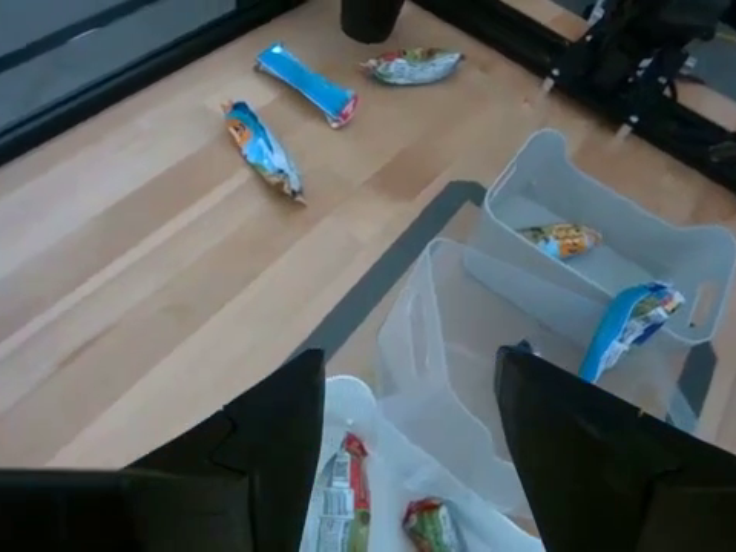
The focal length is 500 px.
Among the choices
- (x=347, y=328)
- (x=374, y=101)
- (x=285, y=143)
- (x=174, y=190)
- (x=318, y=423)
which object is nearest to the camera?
(x=318, y=423)

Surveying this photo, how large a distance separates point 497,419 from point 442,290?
0.391ft

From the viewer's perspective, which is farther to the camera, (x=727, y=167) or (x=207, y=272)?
(x=727, y=167)

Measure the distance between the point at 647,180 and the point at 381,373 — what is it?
408 mm

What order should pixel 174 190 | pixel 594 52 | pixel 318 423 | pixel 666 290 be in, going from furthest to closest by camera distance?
pixel 594 52 > pixel 174 190 > pixel 666 290 > pixel 318 423

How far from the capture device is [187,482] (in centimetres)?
4.4

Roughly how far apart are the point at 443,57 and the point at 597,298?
361 millimetres

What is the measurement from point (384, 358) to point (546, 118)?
1.262 ft

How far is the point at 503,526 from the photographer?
0.308 meters

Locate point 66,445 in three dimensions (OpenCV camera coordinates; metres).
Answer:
(-0.206, 0.116, 0.327)

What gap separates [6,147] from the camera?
42.7cm

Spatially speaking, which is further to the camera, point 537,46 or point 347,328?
point 537,46

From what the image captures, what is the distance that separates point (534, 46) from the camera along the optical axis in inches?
26.05

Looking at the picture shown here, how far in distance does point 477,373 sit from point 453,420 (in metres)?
0.080

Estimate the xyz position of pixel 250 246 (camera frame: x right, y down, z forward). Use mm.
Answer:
(-104, -26, 436)

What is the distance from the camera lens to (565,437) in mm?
74

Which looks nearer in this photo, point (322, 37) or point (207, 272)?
point (207, 272)

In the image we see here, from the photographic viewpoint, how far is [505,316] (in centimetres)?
44.6

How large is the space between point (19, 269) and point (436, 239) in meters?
0.357

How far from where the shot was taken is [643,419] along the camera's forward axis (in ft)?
0.230

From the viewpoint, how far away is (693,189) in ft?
1.928

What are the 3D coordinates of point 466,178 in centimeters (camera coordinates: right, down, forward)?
(10.4, -10.2, 52.8)

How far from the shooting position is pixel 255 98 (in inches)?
20.94
